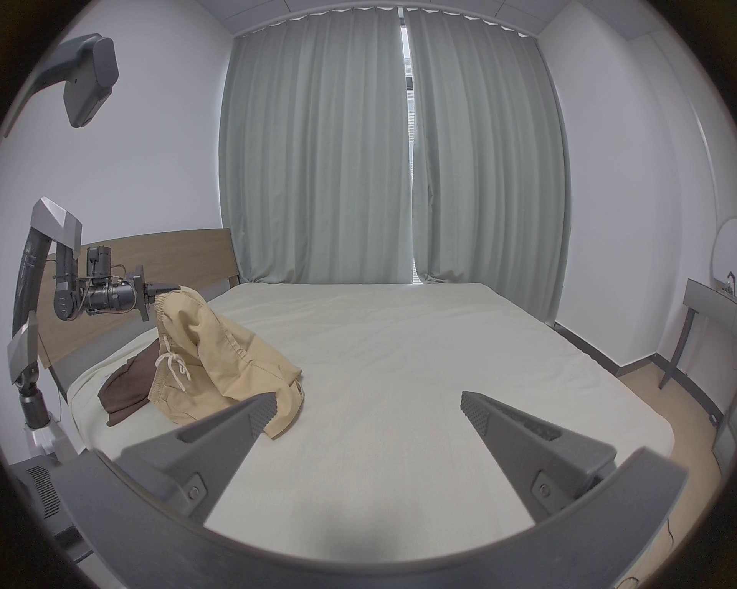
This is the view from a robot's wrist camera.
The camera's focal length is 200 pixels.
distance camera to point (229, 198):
1275 millimetres.
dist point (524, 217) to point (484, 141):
627 millimetres.
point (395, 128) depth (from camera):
1122 millimetres.
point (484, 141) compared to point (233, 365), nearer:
Point (233, 365).
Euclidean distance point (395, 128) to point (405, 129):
71 millimetres.
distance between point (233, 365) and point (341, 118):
1584 millimetres.
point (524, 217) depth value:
1195 millimetres.
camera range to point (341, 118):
1109 millimetres.
